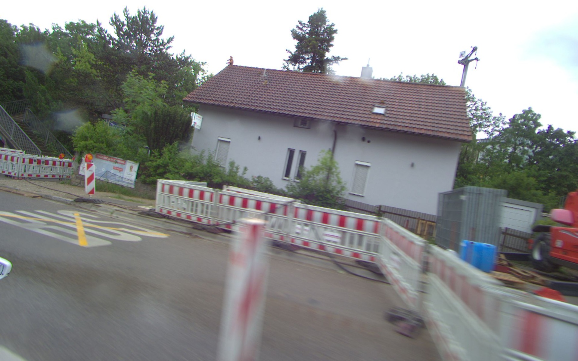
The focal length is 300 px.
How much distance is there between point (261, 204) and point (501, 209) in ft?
20.0

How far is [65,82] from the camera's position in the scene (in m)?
26.6

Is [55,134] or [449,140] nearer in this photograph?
[449,140]

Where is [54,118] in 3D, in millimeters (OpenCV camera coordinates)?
(-15988, -4566, 20157)

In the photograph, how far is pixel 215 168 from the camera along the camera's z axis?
44.6 ft

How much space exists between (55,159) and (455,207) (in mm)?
20085

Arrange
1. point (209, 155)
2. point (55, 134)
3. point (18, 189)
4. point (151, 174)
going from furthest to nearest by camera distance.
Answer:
point (55, 134) > point (209, 155) > point (151, 174) > point (18, 189)

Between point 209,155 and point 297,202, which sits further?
point 209,155

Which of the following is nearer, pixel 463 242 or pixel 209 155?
pixel 463 242

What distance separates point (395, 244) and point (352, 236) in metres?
2.62

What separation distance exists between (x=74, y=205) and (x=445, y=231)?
12.4 m

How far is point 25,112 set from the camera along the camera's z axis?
69.3ft

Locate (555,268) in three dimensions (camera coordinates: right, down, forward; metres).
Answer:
(7.80, 2.25, 8.72)

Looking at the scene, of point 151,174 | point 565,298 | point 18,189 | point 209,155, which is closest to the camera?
point 565,298

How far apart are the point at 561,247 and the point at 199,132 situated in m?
15.5

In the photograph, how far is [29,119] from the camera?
2130 centimetres

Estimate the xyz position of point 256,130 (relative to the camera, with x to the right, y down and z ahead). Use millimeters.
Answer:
(-1730, -2873, 15236)

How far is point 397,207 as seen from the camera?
13071 mm

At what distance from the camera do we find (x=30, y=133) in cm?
2049

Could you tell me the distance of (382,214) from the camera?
39.6 ft

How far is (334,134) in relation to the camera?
14.1 meters

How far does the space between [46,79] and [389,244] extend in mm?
26030

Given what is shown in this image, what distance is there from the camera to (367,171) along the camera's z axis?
45.1 feet
